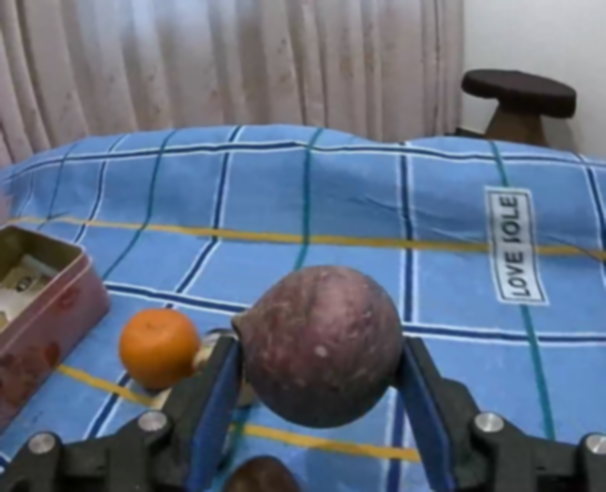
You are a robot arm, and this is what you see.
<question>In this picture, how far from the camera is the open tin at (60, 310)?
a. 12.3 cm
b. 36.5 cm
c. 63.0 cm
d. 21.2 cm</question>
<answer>d</answer>
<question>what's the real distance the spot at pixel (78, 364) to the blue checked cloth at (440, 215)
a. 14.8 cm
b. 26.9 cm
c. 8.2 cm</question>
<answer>b</answer>
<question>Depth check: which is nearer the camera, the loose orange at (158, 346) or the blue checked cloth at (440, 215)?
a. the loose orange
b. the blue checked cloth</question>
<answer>a</answer>
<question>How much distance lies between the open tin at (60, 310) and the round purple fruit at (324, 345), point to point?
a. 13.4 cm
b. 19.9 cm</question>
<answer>b</answer>
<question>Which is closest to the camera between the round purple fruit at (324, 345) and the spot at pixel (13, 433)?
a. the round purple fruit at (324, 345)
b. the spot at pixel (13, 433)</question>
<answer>a</answer>
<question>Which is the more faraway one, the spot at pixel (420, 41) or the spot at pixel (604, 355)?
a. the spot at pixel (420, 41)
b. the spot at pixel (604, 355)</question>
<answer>a</answer>
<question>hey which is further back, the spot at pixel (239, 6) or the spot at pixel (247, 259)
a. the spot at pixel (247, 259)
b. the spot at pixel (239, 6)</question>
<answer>b</answer>
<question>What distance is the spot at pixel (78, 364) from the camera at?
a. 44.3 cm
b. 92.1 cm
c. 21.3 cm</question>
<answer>c</answer>
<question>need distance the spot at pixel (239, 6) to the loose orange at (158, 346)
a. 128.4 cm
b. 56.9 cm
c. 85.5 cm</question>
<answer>a</answer>
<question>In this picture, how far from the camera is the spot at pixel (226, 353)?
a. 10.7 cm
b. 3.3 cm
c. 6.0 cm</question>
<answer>a</answer>
